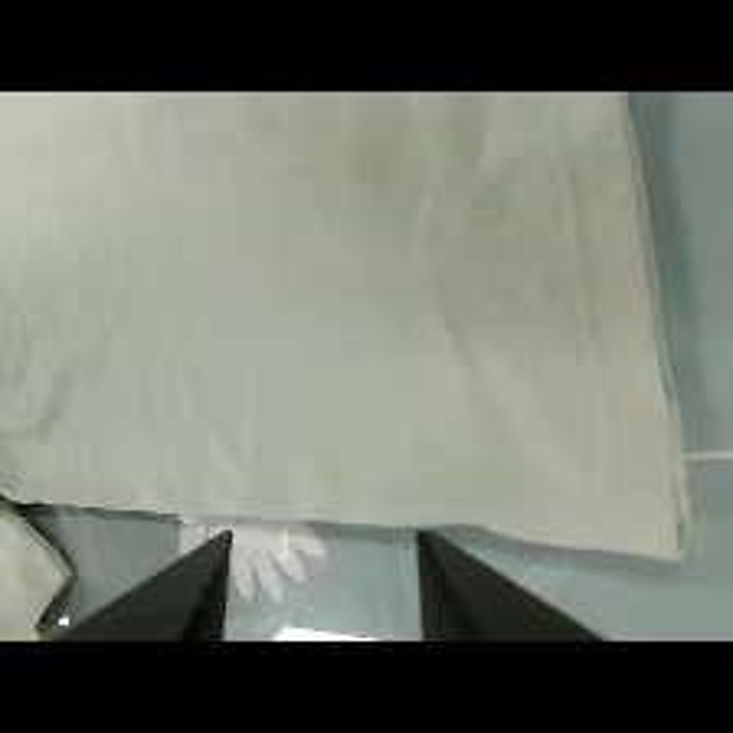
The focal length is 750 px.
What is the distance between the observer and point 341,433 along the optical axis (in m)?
0.297

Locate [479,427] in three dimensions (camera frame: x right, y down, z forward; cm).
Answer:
(5.5, 0.7, 25.7)

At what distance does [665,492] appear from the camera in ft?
0.725

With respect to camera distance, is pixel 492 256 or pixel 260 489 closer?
pixel 492 256

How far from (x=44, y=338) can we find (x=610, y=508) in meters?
0.312

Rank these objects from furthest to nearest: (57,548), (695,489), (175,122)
(57,548) → (175,122) → (695,489)

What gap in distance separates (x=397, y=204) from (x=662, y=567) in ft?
0.473

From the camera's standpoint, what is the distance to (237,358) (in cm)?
32.6

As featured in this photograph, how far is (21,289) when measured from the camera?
0.416m

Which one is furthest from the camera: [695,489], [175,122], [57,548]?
[57,548]

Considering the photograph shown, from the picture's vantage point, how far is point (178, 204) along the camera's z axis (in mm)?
327

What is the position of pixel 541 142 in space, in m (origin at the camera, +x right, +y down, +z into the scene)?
(0.066, -0.078, 0.221)

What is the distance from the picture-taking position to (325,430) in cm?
30.2

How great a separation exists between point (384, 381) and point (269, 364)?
0.190 feet

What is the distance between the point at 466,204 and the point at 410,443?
8.8cm

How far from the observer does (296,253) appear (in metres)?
0.291

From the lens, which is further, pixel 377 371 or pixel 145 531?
pixel 145 531

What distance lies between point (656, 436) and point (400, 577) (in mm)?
119

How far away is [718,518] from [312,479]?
153mm

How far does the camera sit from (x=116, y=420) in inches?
15.53

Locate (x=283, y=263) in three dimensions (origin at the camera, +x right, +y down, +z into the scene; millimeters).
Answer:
(-14, -57, 296)

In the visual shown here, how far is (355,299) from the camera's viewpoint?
0.277 metres
